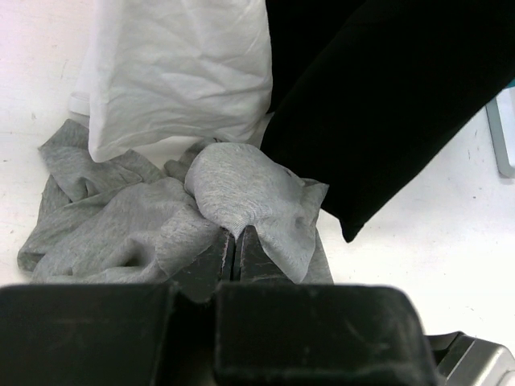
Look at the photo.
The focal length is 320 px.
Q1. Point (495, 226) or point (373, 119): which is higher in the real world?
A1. Point (373, 119)

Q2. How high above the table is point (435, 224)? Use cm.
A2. 0.0 cm

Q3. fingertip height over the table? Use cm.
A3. 20.1 cm

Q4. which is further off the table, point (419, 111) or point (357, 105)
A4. Point (419, 111)

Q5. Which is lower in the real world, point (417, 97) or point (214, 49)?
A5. Point (214, 49)

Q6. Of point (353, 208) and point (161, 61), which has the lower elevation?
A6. Point (353, 208)

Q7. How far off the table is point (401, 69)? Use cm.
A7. 22.4 cm

